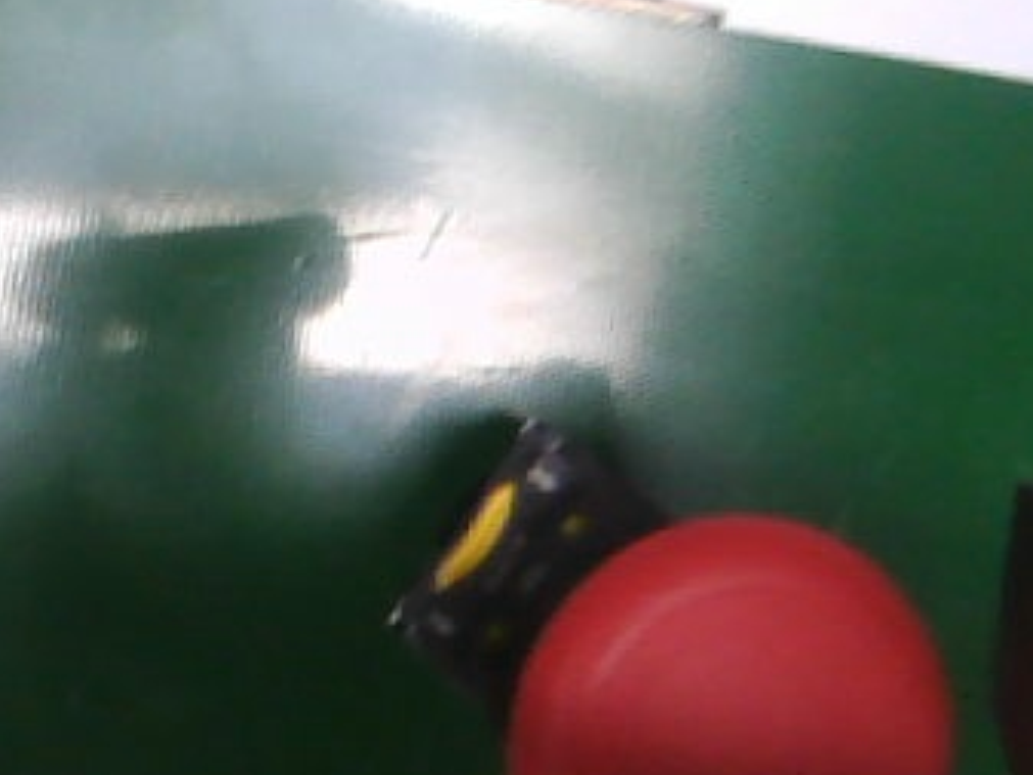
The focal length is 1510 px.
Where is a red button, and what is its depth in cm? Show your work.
Pixel: (734, 730)
Edge pixels: (510, 748), (951, 748)
Apparent size = 951 − 510 = 441 px
Real size ≈ 4.0 cm
Depth = focal length × real size ÷ apparent size = 1510 × 4.0 ÷ 441 = 13.7 cm
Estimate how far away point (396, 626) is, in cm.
19.6
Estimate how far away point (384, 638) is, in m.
0.196
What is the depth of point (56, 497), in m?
0.190
